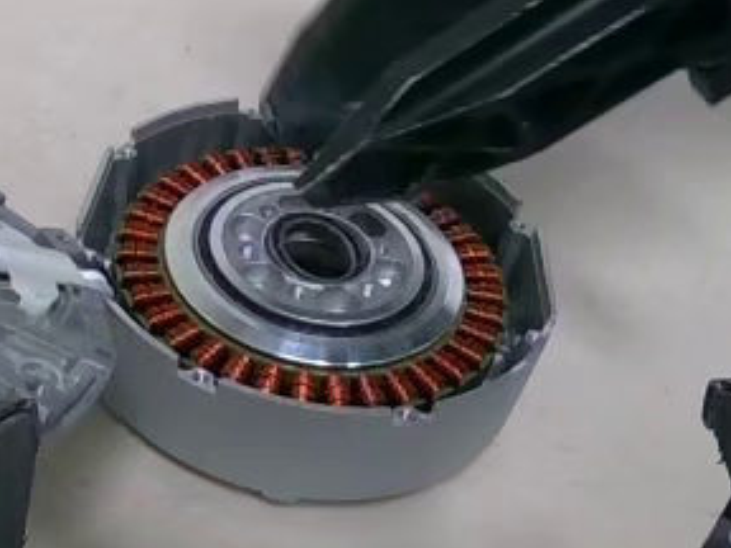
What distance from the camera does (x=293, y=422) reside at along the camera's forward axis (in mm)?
162

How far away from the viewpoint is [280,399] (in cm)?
16.0

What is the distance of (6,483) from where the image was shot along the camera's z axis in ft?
0.290

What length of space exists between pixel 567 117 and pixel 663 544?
8.3cm

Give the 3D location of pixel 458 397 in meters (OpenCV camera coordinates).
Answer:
(0.015, 0.021, 0.171)

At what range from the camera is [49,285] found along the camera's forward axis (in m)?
0.147

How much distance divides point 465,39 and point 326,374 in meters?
0.058

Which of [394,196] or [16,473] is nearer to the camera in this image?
[16,473]

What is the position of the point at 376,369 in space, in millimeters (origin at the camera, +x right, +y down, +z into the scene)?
(2, 16, 172)

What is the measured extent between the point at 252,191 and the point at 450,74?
4.8cm

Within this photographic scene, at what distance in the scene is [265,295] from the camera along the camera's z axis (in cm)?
17.3

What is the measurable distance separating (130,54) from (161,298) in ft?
0.393

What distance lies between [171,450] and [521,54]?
8.7cm

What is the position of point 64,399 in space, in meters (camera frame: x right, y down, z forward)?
(-0.041, 0.017, 0.132)

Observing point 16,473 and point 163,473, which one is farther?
point 163,473

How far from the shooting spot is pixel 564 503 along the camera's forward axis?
194 mm

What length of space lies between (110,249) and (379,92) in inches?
2.19

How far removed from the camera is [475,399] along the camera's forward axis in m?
0.175

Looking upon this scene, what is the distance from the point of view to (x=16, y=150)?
225 millimetres

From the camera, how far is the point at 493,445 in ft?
0.654
